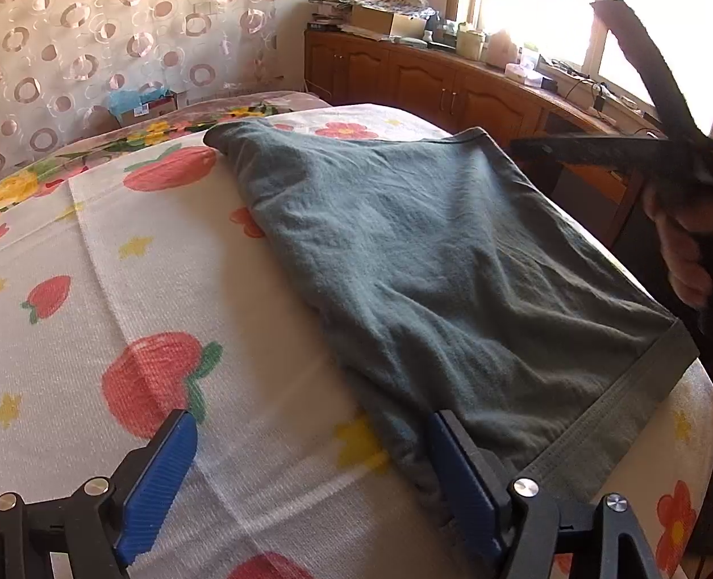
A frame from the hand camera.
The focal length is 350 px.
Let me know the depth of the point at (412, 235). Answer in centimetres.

17.7 centimetres.

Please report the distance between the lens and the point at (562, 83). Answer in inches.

43.4 inches.

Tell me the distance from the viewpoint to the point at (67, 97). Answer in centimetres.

106.6 centimetres.

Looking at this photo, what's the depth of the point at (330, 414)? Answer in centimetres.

11.6 centimetres.

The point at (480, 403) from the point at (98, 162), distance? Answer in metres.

1.109 metres.

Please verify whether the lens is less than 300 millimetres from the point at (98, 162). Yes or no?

No.

